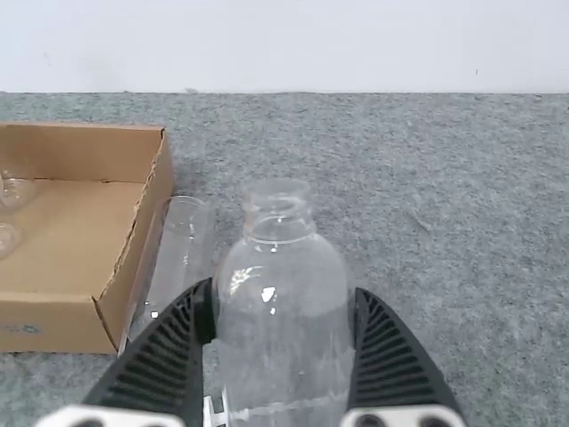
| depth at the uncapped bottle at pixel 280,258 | 13 cm |
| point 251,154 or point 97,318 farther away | Point 251,154 |
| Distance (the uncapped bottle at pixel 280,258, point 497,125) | 41 cm |
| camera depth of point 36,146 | 30 cm |
